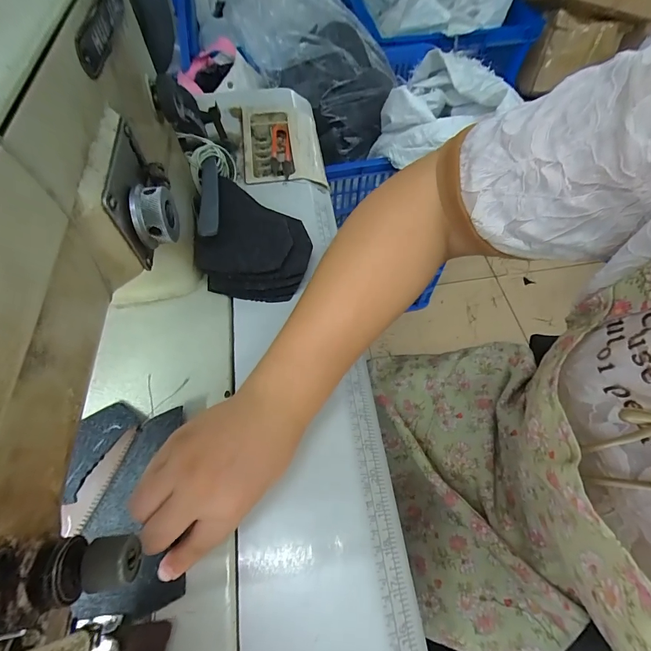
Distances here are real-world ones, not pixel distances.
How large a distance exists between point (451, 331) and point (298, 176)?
2.922ft

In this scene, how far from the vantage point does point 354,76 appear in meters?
0.661

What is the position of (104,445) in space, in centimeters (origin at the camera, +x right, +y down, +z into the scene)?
(-17.5, 9.5, 29.1)

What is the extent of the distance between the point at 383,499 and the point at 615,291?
0.220 m

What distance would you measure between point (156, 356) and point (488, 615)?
1.346 feet

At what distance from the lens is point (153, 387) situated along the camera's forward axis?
0.323 metres

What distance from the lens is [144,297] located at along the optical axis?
0.362m

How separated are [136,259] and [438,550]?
16.66 inches

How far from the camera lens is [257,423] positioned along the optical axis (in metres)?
0.242

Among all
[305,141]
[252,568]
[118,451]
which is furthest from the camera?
[305,141]

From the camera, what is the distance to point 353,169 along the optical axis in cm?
67.7

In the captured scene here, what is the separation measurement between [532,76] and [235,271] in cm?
141.0

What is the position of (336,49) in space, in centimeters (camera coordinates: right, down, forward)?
(2.0, -48.3, 64.5)

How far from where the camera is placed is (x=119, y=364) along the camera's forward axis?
336mm

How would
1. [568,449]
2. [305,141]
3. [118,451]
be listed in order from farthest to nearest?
[305,141]
[118,451]
[568,449]

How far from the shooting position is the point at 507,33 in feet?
3.768

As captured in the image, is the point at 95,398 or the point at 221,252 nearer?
the point at 95,398

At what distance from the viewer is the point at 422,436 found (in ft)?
1.462

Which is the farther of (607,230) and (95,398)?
(95,398)

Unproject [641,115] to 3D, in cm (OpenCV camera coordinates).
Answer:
(15.4, -10.2, 17.9)

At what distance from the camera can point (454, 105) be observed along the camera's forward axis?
2.521 feet

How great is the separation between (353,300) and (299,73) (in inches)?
24.62

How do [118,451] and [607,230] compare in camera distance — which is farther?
[118,451]
